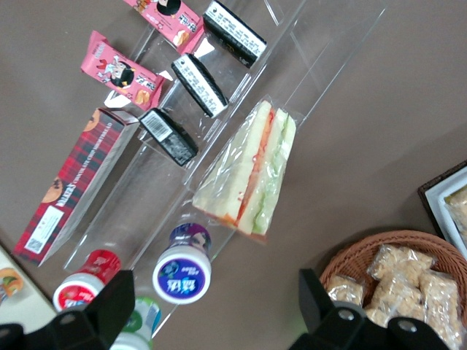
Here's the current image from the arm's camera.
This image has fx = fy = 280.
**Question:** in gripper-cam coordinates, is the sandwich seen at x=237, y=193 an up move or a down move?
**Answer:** The gripper should go up.

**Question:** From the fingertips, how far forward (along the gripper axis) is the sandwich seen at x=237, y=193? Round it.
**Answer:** Around 8 cm forward.

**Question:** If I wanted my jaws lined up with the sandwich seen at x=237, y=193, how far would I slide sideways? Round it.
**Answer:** Roughly 1 cm right.

